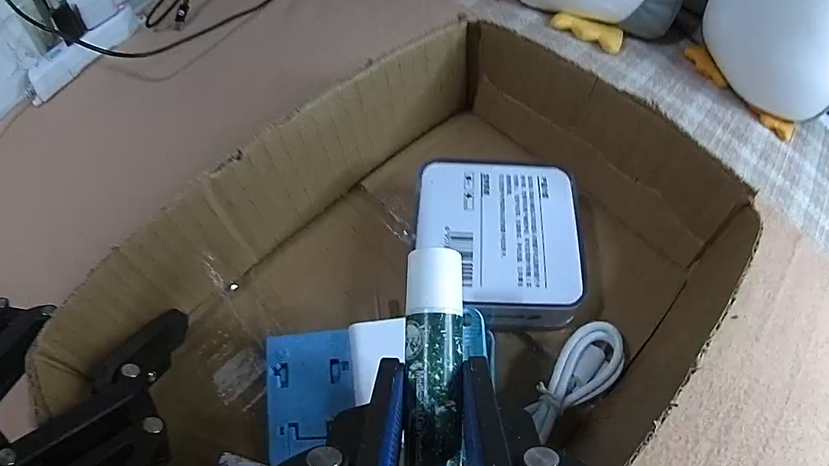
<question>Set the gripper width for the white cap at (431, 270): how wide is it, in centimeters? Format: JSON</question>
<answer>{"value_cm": 1.5}</answer>
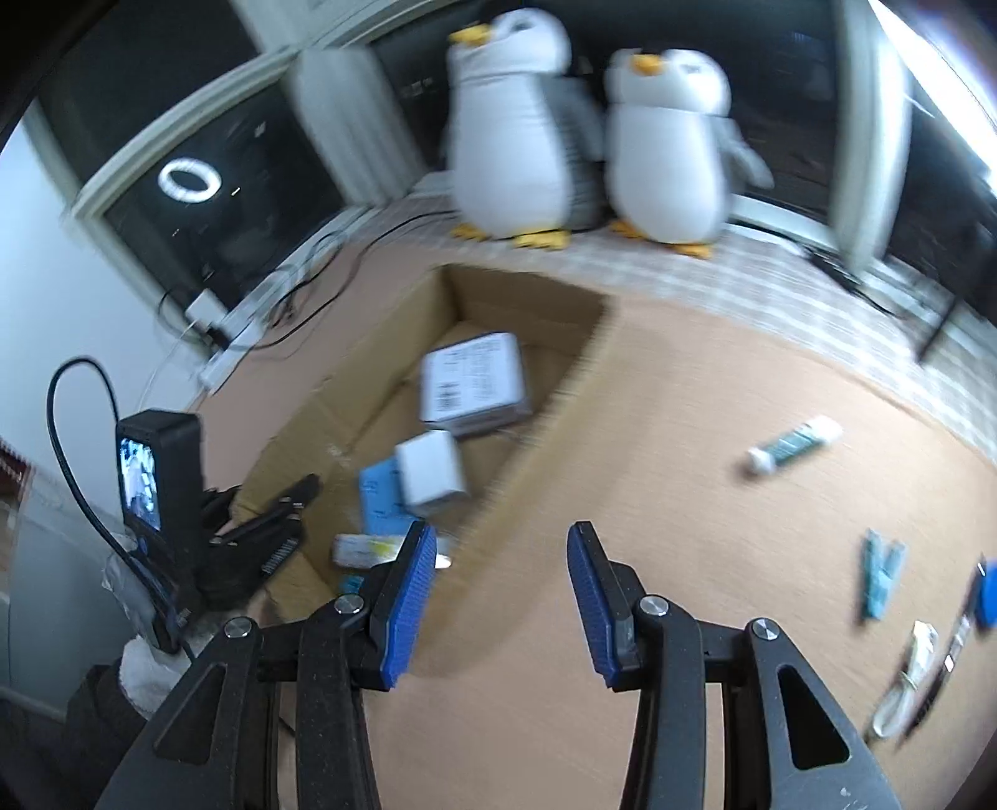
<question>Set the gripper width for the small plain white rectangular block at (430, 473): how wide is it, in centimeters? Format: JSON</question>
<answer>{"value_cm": 4.1}</answer>
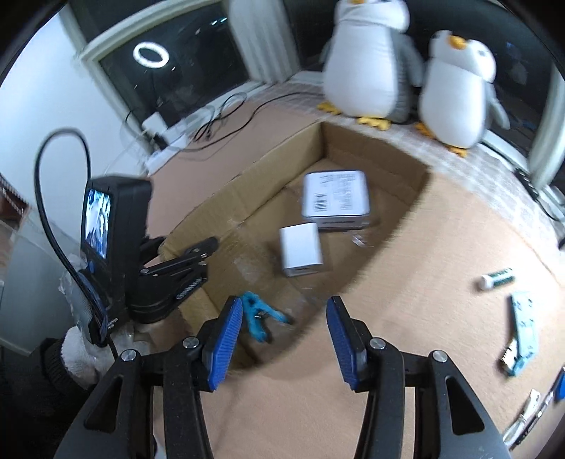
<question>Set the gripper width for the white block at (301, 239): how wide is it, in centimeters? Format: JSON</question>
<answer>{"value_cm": 3.8}</answer>
